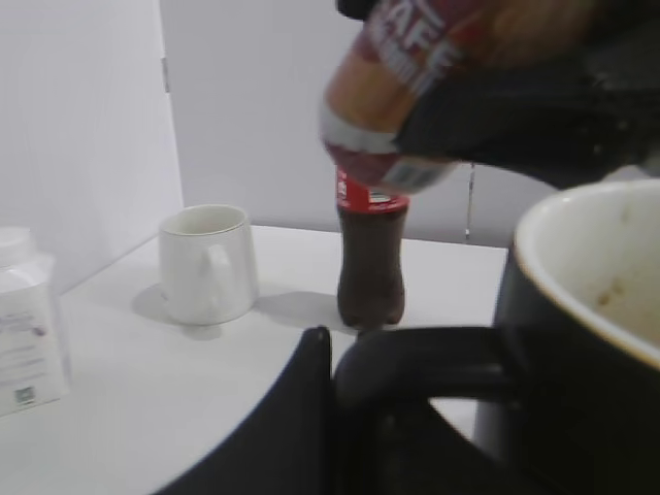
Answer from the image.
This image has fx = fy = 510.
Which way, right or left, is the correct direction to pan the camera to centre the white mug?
Left

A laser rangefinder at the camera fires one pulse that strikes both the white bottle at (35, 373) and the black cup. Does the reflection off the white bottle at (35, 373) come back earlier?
No

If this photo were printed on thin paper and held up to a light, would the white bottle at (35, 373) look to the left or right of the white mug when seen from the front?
Left

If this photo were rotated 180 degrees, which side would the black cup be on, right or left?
Left

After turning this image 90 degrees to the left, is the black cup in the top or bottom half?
Top

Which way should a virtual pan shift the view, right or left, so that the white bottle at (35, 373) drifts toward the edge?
Right

